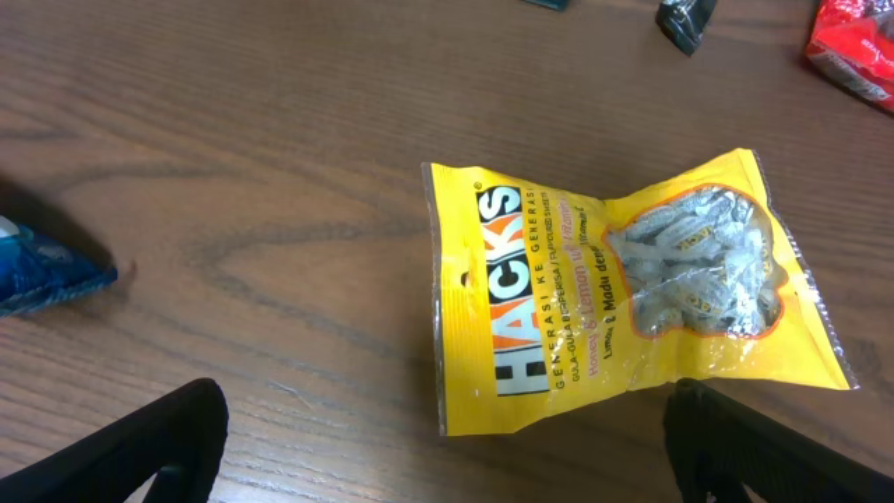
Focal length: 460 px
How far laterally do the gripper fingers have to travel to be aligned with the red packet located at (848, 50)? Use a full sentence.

Compared with the fingertips, the red packet located at (848, 50) sits off to the side by 219 mm to the right.

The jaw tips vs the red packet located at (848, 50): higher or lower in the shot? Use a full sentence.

In the shot, the jaw tips appear lower than the red packet located at (848, 50).

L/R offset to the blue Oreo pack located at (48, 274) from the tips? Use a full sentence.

The arm's lateral step to align the jaws with the blue Oreo pack located at (48, 274) is 160 mm to the left.

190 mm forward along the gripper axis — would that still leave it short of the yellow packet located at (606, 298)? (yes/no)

No.

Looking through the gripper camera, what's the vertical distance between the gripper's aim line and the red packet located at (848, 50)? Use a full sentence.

Aligning the fingers with the red packet located at (848, 50), as seen in the wrist camera, takes a vertical move of 68 mm up.

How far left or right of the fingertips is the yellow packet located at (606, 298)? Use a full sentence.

Centering the tool tip on the yellow packet located at (606, 298) calls for a sideways translation of 63 mm to the right.

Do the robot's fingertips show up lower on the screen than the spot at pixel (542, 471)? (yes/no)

No.

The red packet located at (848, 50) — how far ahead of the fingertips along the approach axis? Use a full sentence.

The axial distance from the jaws to the red packet located at (848, 50) is 197 mm.

